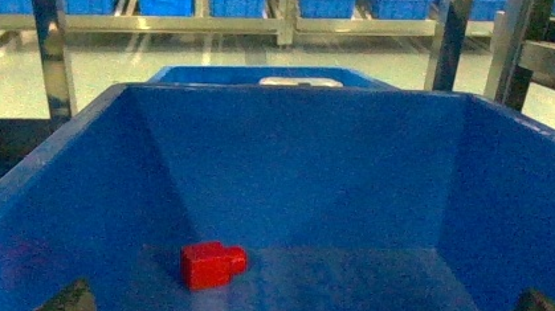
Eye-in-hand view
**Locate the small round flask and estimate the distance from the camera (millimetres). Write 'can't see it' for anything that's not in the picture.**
can't see it

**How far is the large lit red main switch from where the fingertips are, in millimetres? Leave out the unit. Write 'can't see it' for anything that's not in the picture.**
can't see it

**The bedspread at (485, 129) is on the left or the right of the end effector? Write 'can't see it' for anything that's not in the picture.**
can't see it

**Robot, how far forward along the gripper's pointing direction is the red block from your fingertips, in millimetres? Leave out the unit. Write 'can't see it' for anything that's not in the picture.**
297

